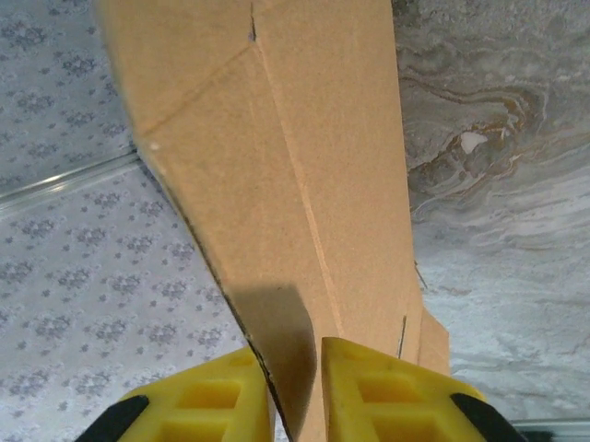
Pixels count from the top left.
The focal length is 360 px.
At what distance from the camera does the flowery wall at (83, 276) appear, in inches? 25.5
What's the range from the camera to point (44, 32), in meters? 0.455
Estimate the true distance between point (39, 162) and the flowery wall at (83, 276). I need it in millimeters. 218
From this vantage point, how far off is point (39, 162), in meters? 0.635
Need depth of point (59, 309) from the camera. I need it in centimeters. 60.7
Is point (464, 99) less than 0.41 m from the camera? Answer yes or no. yes
